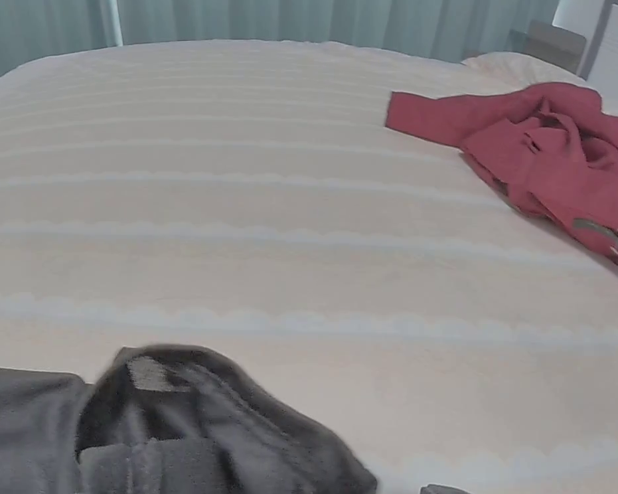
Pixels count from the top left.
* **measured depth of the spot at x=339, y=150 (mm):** 356
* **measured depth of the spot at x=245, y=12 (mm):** 1230
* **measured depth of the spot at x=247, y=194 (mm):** 270
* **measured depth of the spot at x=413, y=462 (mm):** 125
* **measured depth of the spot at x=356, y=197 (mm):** 284
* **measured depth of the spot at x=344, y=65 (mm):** 749
